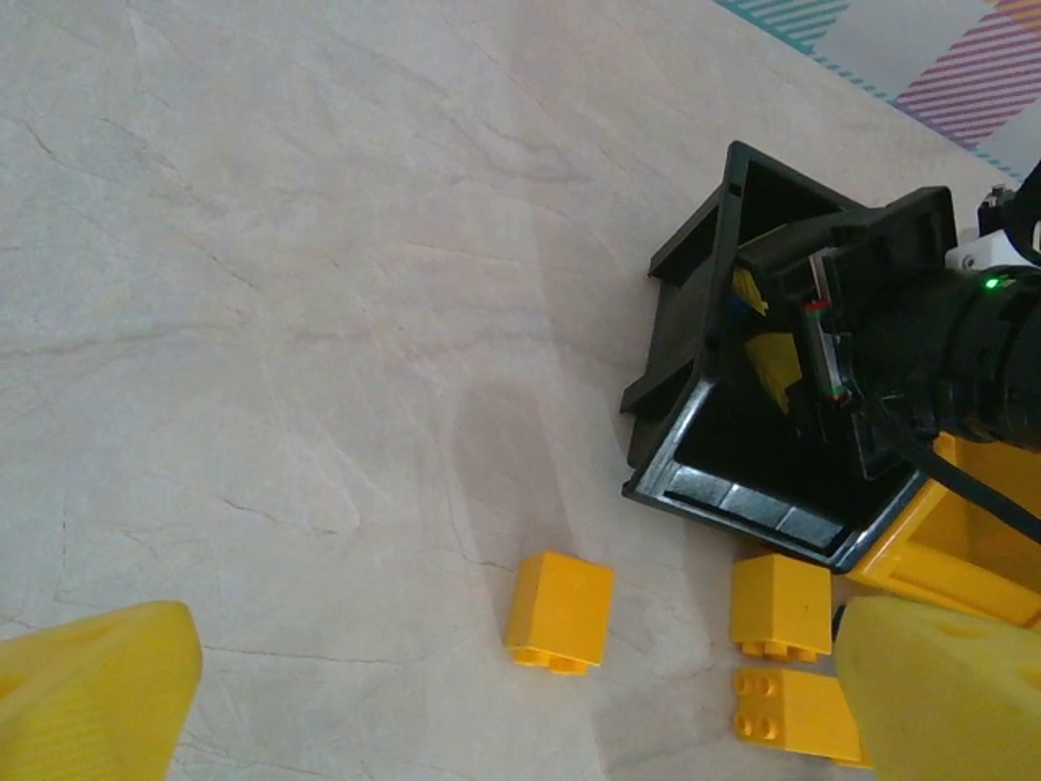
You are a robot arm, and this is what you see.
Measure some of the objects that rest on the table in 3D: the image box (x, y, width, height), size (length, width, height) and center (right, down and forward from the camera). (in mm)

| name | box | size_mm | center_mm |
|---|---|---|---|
| yellow toy block | [504, 552, 109, 123] | [42, 35, 32] | [13, 94, 265] |

